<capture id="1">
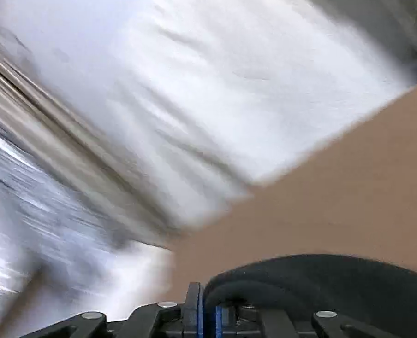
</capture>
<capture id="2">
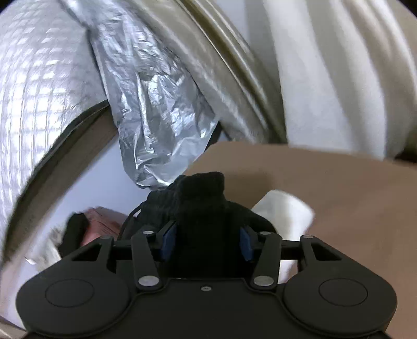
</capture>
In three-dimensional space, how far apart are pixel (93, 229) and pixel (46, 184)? 36.7cm
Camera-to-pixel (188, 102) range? 73.2cm
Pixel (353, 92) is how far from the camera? 34.3cm
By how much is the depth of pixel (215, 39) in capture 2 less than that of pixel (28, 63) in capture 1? 100.3cm
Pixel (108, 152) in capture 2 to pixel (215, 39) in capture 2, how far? 65.7cm
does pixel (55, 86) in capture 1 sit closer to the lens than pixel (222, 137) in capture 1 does no
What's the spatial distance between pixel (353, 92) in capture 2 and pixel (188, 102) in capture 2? 59.4cm
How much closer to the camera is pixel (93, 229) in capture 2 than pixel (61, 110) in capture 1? 116.9cm
